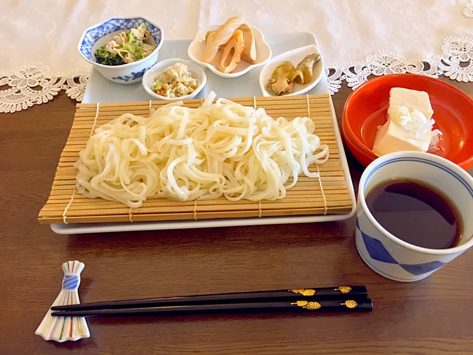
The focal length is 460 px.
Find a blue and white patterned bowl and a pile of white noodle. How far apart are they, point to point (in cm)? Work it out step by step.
Blue and white patterned bowl: pixel (107, 36), depth ≈ 49.5 cm
Pile of white noodle: pixel (197, 155), depth ≈ 38.9 cm
Difference across the image ≈ 16.9 cm
Depth difference = 49.5 - 38.9 = 10.6 cm
Straight-line distance = √(difference across the image² + depth difference²) = √(16.9² + 10.6²) = 19.9 cm
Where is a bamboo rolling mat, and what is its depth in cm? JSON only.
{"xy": [193, 210], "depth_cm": 36.7}
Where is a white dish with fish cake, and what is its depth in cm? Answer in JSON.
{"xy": [241, 65], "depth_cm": 49.8}
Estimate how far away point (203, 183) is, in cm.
38.1
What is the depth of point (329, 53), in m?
0.520
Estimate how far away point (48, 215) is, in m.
0.365
